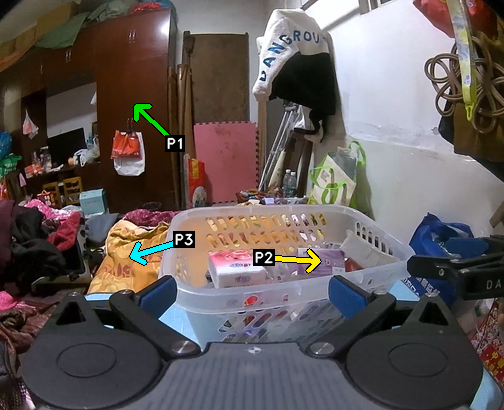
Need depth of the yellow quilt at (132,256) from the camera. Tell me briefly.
Roughly 35.8 inches.

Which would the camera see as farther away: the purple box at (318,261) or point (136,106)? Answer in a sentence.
Point (136,106) is farther.

